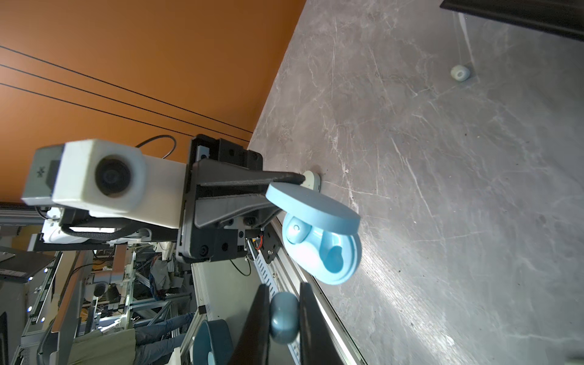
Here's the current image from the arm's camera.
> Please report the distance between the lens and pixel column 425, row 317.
26 cm.
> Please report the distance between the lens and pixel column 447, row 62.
28 cm.
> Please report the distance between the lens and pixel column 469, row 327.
23 cm.
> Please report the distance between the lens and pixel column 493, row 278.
22 cm.
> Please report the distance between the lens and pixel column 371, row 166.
35 cm.
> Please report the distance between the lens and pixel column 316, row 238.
13 cm.
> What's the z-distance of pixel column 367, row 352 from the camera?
31 cm.
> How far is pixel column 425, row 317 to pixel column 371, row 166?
21 cm.
